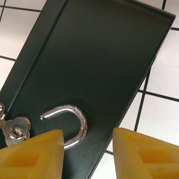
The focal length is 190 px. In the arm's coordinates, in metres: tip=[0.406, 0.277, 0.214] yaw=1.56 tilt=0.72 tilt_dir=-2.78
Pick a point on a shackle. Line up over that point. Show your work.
Shackle: at (82, 126)
Where the gripper would land: (99, 131)
Error right in the picture ≈ -0.009 m
Error up in the picture ≈ 0.004 m
Picture right, in the arm's axes = (cos(yaw), sin(yaw)) = (cos(1.56), sin(1.56)) = (0.011, 1.000)
Picture up, in the arm's axes = (-sin(yaw), cos(yaw)) = (-1.000, 0.011)
Move = error right * picture right + error up * picture up = -0.009 * (0.011, 1.000) + 0.004 * (-1.000, 0.011) = (-0.004, -0.009) m
Target = tip + move = (0.406, 0.277) + (-0.004, -0.009) = (0.402, 0.268) m
Distance to move = sqrt((-0.004)^2 + (-0.009)^2) = 0.010 m
Lined up before the move (within 0.02 m)? 0.010 < 0.02, so yes
